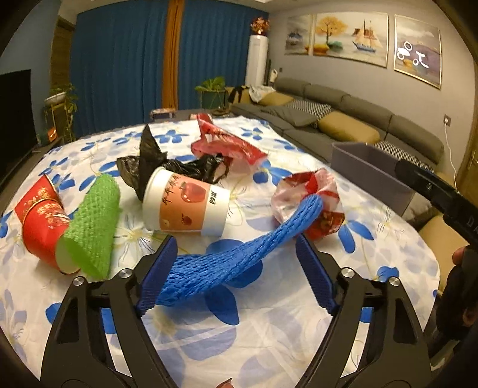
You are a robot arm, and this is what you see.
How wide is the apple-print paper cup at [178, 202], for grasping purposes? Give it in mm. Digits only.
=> 52
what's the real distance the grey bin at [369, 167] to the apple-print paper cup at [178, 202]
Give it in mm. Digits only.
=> 324
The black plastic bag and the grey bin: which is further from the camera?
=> grey bin
